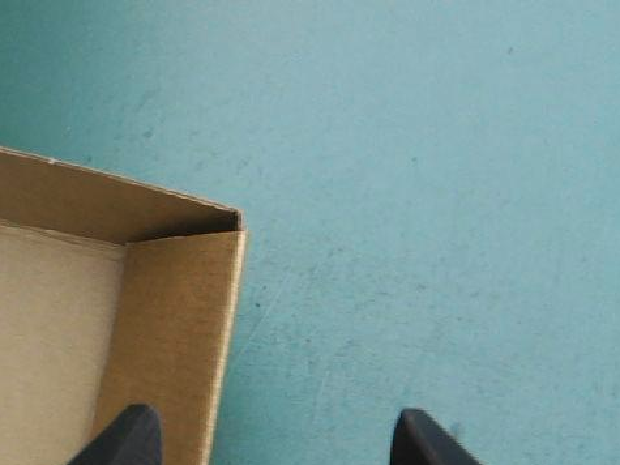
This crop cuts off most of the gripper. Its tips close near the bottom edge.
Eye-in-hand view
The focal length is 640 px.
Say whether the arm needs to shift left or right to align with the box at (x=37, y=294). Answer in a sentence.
Compared with the jaws, the box at (x=37, y=294) is off to the left.
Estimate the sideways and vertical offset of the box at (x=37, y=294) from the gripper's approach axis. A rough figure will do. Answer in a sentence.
To center the box at (x=37, y=294) on the tool axis, the gripper moves 0.11 m to the left and 0.04 m down.
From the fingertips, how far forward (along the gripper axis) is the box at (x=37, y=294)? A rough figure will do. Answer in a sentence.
The remaining forward travel before the fingers are even with the box at (x=37, y=294) is 0.19 m.
